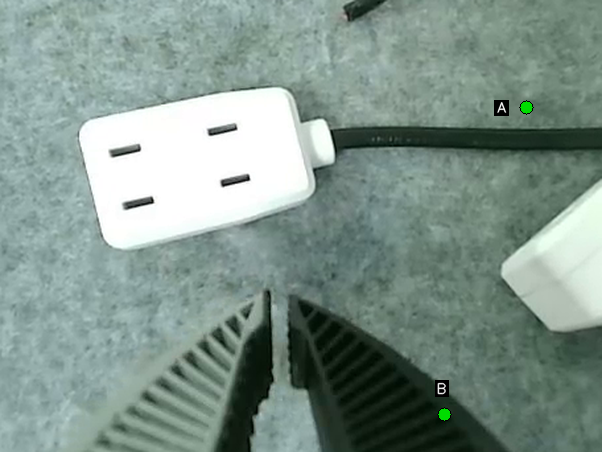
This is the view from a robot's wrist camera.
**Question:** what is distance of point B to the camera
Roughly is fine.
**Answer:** About 0.09 m

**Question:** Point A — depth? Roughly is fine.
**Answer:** About 0.15 m

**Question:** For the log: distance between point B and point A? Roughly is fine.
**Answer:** About 0.09 m

